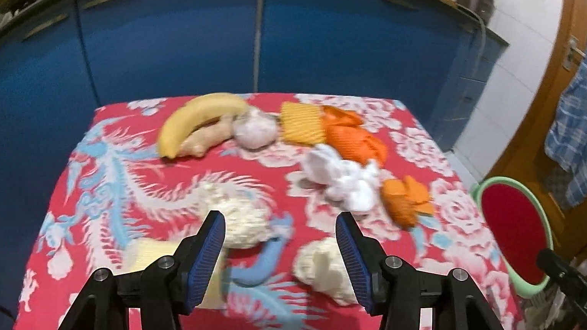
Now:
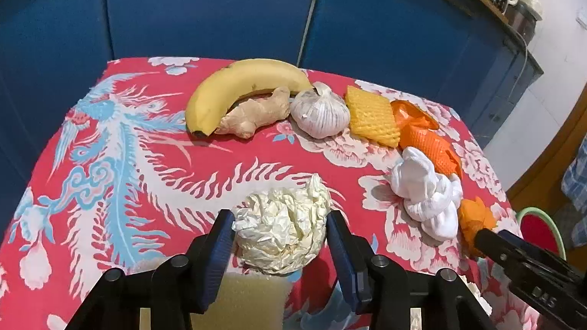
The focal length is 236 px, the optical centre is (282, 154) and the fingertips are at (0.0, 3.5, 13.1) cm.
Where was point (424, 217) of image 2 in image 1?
[338, 197]
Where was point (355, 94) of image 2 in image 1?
[287, 108]
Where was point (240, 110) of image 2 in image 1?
[193, 137]
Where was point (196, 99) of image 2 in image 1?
[162, 134]
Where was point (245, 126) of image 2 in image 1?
[197, 148]
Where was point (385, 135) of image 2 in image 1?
[310, 137]
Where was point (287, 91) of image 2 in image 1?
[230, 116]
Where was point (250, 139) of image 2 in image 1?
[203, 157]
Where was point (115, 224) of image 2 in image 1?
[116, 225]
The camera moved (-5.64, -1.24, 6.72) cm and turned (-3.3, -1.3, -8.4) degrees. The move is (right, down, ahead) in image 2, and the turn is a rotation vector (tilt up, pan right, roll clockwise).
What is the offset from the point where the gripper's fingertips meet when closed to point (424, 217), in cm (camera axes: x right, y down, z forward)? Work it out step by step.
Match in image 1: (338, 197)
Lens distortion: too large to triangulate
Depth by eye ≈ 15.4 cm
Right of the camera ≈ 10.9 cm
Down from the camera ≈ 4.9 cm
From the fingertips = (right, down, depth) - fingertips = (10.9, 4.9, 15.4) - (0.0, 3.5, 13.1) = (10.9, 1.4, 2.3) cm
Would closing now pinch that exact spot? no
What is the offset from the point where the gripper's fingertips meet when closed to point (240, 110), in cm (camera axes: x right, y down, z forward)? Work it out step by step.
Match in image 1: (193, 137)
Lens distortion: too large to triangulate
Depth by eye ≈ 18.9 cm
Right of the camera ≈ -3.4 cm
Down from the camera ≈ -3.7 cm
From the fingertips = (right, down, depth) - fingertips = (-3.4, -3.7, 18.9) - (0.0, 3.5, 13.1) = (-3.4, -7.2, 5.8) cm
Would closing now pinch that exact spot? no
